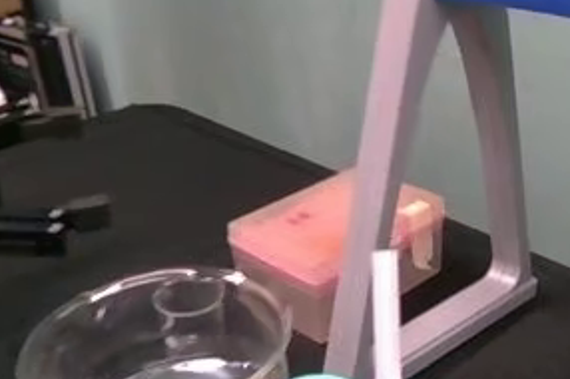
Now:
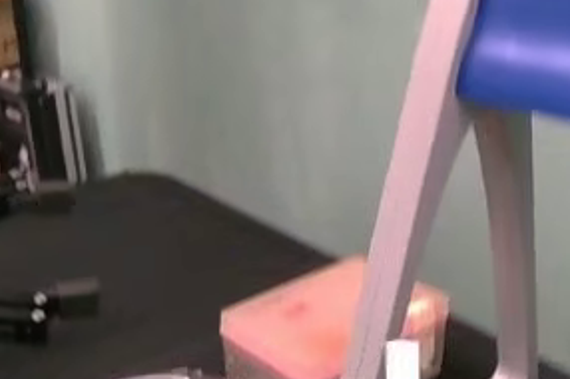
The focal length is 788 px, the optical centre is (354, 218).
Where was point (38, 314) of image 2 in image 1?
[55, 227]
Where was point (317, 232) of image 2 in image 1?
[321, 155]
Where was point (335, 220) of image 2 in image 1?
[337, 142]
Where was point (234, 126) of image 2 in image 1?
[236, 58]
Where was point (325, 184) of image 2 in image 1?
[329, 109]
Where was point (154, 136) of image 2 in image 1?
[159, 74]
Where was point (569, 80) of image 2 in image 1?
out of view
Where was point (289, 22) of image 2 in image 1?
out of view
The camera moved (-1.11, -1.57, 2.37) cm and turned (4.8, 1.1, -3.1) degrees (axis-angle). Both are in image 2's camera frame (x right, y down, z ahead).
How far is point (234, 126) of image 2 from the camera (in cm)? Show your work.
Match in image 1: (236, 58)
Lens distortion: small
Without the rotation = (236, 58) rotated by (-4.8, -1.1, 3.1) degrees = (229, 119)
Disparity in y = 119 - 126 = -7 px, too small to triangulate
Depth ~ 123.9 cm
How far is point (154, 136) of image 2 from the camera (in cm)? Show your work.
Match in image 1: (159, 74)
Lens distortion: small
Without the rotation = (159, 74) rotated by (-4.8, -1.1, 3.1) degrees = (152, 130)
Disparity in y = 130 - 136 = -6 px, too small to triangulate
Depth ~ 146.4 cm
